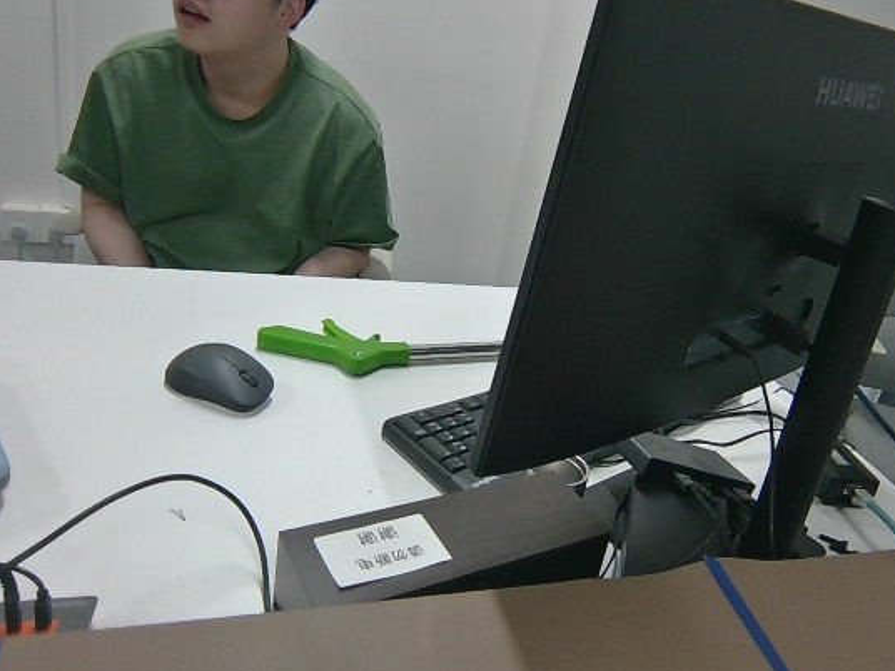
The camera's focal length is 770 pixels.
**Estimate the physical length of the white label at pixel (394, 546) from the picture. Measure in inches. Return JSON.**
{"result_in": 3.0}

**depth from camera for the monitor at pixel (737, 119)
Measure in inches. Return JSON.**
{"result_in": 18.6}

